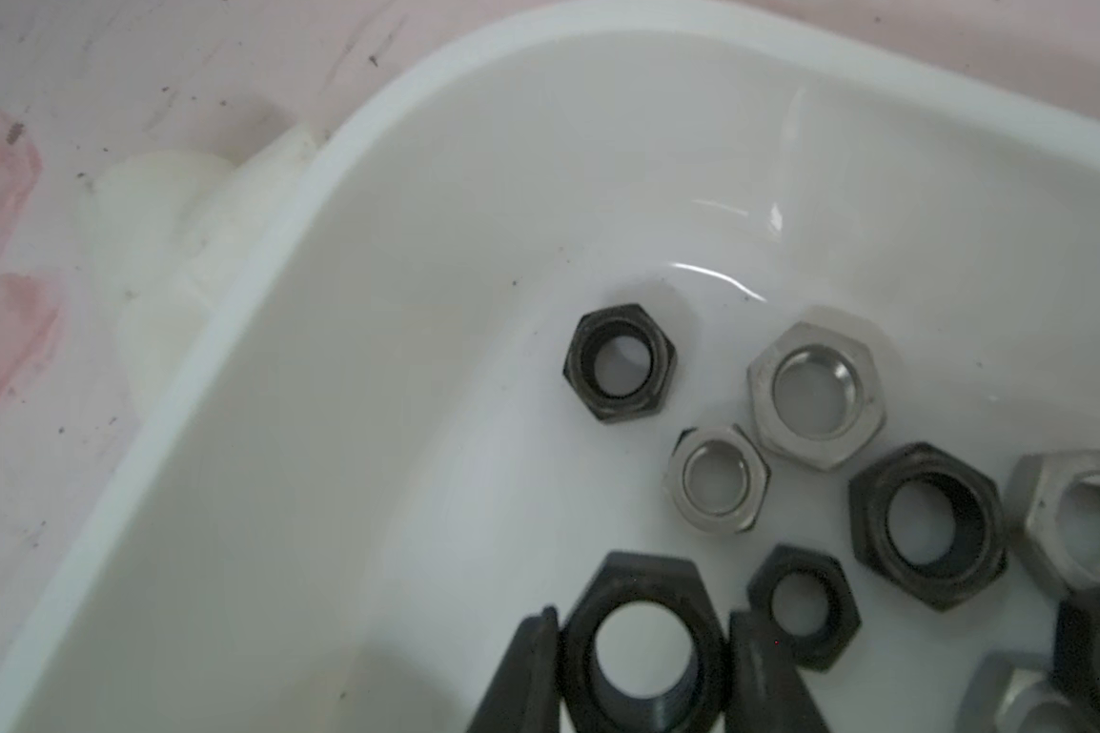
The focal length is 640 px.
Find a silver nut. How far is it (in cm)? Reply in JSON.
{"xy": [820, 357], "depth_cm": 12.8}
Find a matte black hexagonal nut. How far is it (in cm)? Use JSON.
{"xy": [820, 647], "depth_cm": 11.4}
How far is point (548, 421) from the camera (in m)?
0.137
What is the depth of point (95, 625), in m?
0.087
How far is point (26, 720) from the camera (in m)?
0.080
